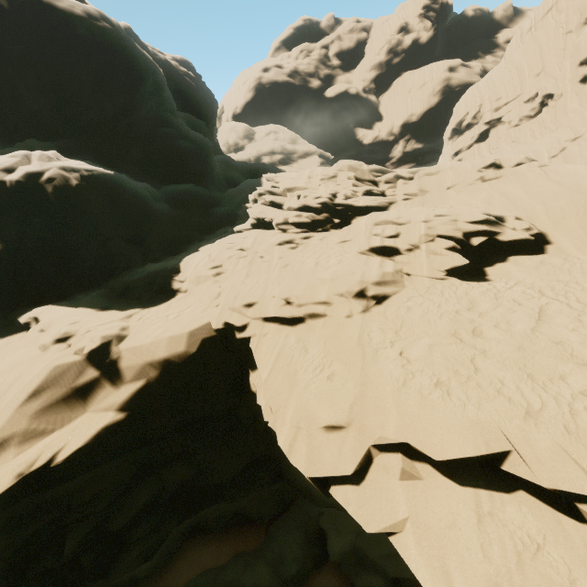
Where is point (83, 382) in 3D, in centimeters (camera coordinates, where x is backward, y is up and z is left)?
(-925, -279, 661)

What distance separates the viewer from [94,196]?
1533cm

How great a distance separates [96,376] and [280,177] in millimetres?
15233

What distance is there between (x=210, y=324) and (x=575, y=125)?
57.3 meters

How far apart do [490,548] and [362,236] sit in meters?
10.8

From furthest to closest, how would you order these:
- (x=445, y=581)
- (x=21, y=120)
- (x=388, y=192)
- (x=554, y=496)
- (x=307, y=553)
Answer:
(x=21, y=120) > (x=388, y=192) > (x=307, y=553) > (x=554, y=496) > (x=445, y=581)

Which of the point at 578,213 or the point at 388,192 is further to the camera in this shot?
the point at 388,192

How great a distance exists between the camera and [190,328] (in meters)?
10.6

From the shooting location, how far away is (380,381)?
19.6 feet

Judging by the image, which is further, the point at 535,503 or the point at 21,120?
the point at 21,120

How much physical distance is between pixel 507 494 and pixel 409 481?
1289 mm

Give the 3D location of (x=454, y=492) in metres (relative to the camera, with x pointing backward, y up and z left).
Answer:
(-4.31, -2.93, -2.37)

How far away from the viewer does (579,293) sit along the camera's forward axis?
746 centimetres

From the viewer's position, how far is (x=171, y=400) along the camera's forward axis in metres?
9.82

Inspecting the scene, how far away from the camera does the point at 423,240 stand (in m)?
11.0

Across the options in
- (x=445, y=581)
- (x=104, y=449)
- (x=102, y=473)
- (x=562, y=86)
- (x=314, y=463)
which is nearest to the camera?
(x=445, y=581)

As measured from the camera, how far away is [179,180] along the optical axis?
25859mm

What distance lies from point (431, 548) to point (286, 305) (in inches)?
288

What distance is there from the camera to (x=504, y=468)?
4.06 m

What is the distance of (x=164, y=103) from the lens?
1310 inches

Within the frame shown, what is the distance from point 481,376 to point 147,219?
19.4 metres

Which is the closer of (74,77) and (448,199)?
(448,199)

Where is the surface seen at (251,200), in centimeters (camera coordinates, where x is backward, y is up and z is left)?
(-1880, 596, 267)
